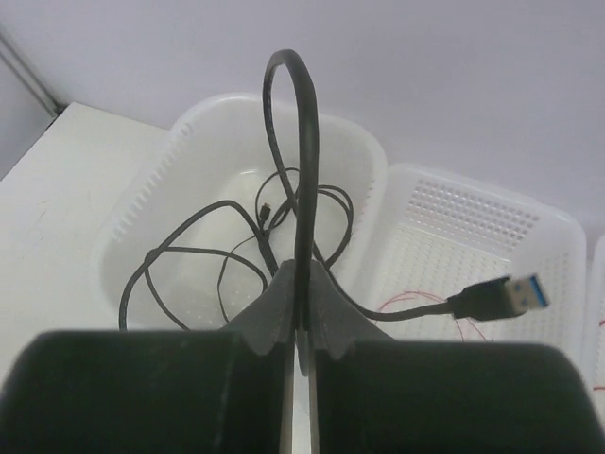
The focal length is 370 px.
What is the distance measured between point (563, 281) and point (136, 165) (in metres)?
0.666

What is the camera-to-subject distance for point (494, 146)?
438 mm

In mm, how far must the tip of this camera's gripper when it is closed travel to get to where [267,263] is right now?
400

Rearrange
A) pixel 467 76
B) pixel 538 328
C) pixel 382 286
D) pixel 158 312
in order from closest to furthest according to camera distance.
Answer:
1. pixel 467 76
2. pixel 538 328
3. pixel 158 312
4. pixel 382 286

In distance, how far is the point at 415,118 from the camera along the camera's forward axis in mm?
449

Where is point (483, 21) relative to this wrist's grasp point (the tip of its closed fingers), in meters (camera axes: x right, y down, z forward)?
(0.163, -0.207, 0.179)

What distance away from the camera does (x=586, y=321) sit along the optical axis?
0.405 m

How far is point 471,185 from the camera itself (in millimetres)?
490

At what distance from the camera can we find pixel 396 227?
22.46 inches

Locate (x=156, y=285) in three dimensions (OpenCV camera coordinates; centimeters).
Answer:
(-20.8, 7.5, 52.0)

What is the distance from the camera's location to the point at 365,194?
0.455 meters

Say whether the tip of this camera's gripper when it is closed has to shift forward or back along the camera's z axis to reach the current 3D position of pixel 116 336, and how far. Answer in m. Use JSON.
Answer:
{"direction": "back", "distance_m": 0.115}

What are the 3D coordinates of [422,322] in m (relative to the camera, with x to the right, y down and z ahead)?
(0.164, 0.125, 0.508)

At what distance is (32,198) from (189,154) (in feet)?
1.067

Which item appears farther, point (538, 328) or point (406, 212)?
point (406, 212)

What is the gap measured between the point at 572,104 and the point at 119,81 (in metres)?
0.637

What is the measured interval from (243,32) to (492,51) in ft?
0.901

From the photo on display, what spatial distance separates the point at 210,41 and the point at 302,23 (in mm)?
138

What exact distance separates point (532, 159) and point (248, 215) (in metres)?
0.397

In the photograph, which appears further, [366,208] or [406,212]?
[406,212]

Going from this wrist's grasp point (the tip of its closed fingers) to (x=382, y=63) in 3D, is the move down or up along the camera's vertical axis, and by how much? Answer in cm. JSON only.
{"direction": "up", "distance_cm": 20.2}

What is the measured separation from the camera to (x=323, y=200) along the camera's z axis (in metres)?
0.595

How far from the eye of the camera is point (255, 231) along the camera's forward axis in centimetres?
57.0

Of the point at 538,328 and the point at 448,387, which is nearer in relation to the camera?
the point at 448,387

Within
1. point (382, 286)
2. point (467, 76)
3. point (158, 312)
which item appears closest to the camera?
point (467, 76)

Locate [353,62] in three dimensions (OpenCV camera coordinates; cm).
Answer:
(5.6, -19.1, 41.5)

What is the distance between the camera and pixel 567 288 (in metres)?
0.428
